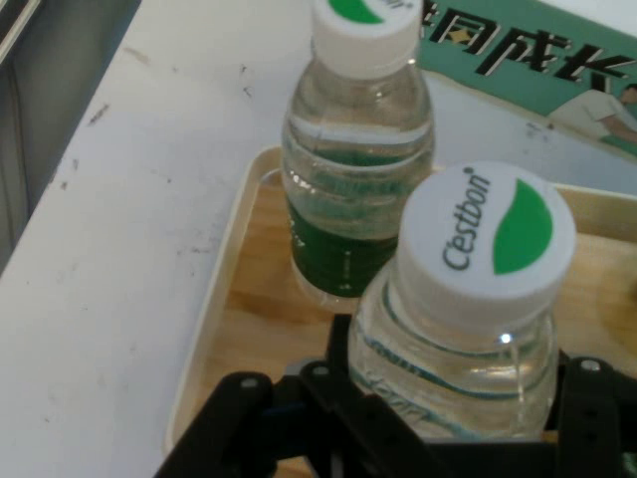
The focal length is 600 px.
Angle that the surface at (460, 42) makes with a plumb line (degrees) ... 1 deg
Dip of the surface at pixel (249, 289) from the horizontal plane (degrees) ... 1 deg
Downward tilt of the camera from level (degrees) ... 63 deg
